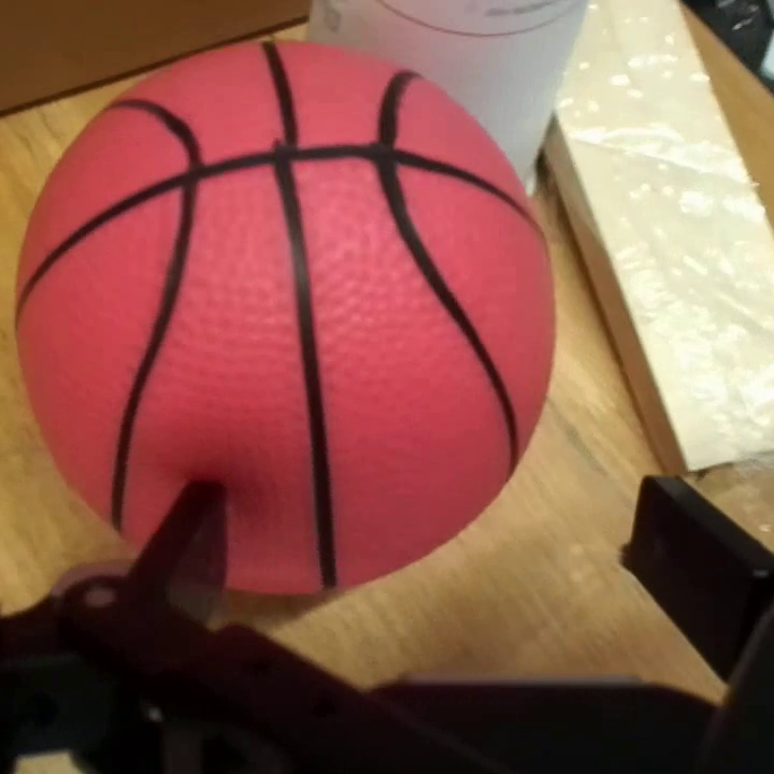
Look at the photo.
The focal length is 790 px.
Prompt: I'd like to know the width of the pink ball near x=276, y=321. No need to be exact.
Response: 106 mm

Prompt: What is the depth value of the pink ball near x=276, y=321? No need to be exact.
Response: 134 mm

Prompt: Judging from the image, how far is the upturned cup near x=481, y=74 from the pink ball near x=276, y=321? No need to be exact.
Response: 99 mm

Prompt: Depth of the board near x=683, y=259 from the viewer? No need to be exact.
Response: 232 mm

